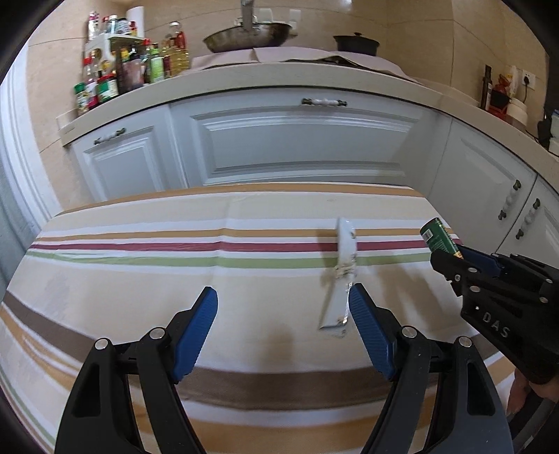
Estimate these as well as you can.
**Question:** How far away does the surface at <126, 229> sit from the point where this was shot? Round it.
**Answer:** 9 in.

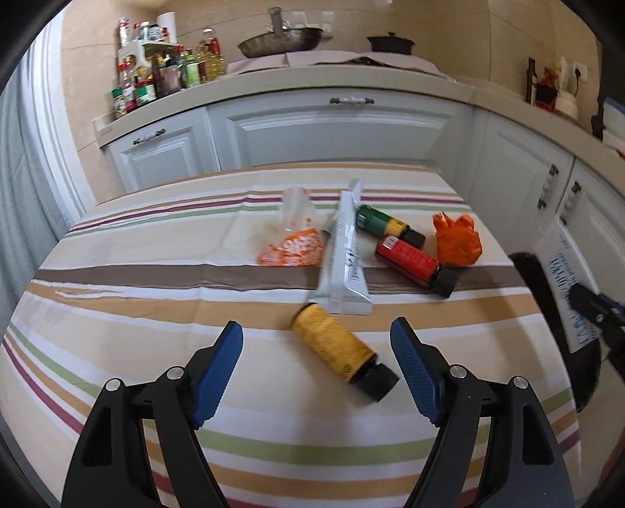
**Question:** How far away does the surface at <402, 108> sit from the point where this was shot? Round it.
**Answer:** 21 in.

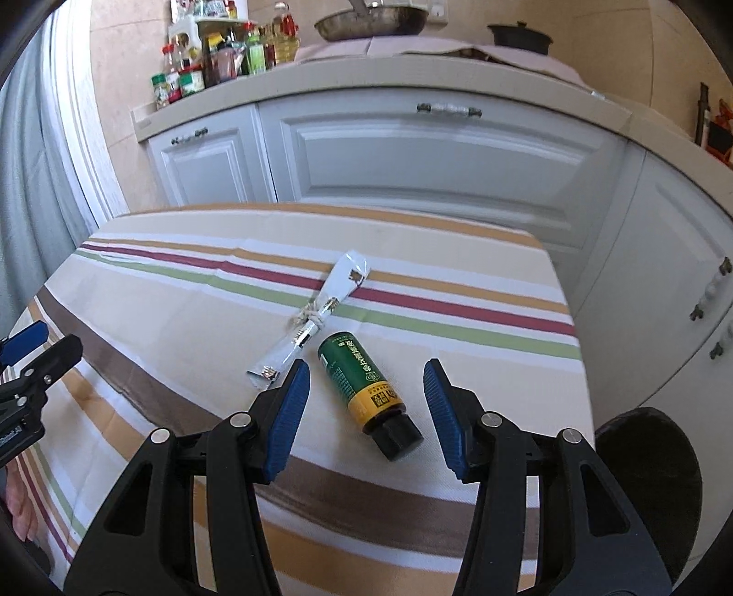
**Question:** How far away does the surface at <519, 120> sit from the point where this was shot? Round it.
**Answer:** 16 in.

